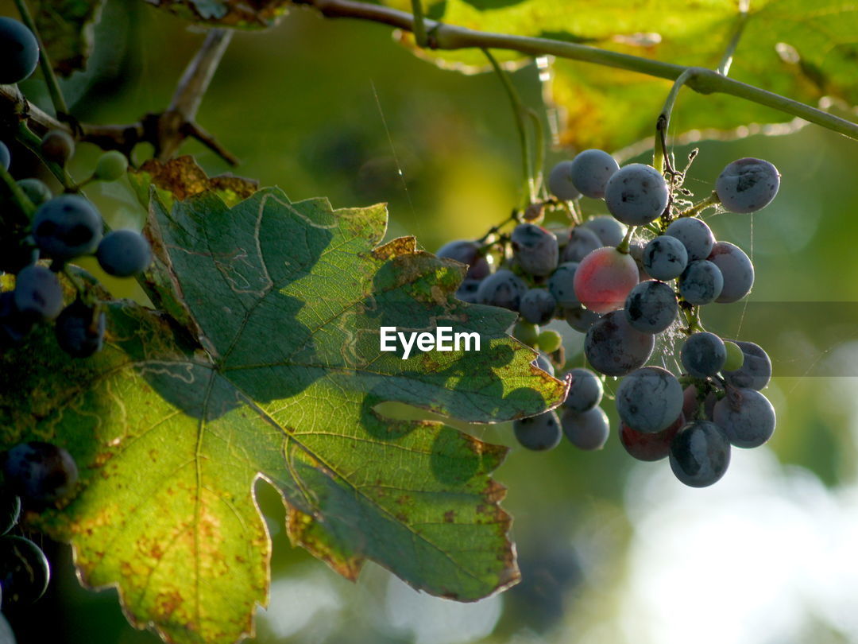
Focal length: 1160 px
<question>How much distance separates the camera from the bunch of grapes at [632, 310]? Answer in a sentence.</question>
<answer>Seen from the camera, the bunch of grapes at [632, 310] lies at a depth of 247 millimeters.</answer>
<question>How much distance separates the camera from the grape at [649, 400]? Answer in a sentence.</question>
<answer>Seen from the camera, the grape at [649, 400] lies at a depth of 249 millimeters.</answer>
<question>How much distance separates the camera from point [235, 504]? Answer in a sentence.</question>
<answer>Seen from the camera, point [235, 504] lies at a depth of 254 millimeters.</answer>
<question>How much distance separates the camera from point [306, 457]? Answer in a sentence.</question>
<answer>Seen from the camera, point [306, 457] lies at a depth of 250 millimeters.</answer>
